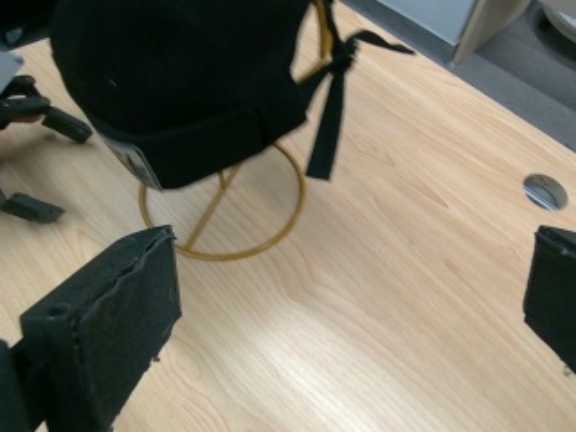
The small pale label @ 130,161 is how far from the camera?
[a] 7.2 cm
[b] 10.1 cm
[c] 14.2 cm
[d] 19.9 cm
d
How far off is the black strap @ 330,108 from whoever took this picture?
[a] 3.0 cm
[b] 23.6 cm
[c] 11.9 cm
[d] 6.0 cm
b
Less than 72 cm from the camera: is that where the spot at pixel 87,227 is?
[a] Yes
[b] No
a
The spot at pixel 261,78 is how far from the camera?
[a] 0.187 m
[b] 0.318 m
a
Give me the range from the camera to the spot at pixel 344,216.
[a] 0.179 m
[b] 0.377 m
b
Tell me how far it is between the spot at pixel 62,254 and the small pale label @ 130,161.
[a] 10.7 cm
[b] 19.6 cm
b
